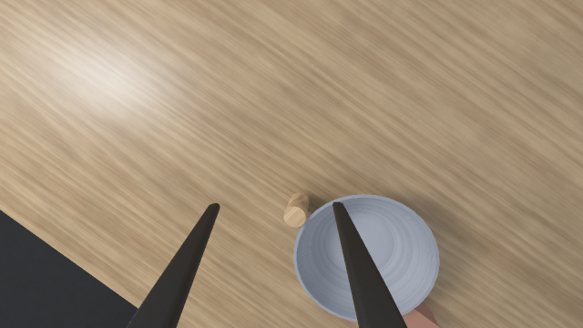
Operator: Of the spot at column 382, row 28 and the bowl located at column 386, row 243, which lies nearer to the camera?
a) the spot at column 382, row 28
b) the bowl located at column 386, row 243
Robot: a
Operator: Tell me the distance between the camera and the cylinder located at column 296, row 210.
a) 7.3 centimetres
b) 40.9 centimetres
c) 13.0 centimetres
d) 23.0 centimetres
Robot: d
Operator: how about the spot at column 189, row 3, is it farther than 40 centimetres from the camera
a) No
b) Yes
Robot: a
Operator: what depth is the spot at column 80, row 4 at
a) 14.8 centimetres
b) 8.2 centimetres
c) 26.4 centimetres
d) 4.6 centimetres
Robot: c
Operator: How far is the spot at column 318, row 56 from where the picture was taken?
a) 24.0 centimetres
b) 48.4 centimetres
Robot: a
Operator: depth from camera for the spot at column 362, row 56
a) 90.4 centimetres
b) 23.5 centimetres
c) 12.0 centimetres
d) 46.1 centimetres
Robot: b
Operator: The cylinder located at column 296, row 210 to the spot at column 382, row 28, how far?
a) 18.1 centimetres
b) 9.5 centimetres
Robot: a
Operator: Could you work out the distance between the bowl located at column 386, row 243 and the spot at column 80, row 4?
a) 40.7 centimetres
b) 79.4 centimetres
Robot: a
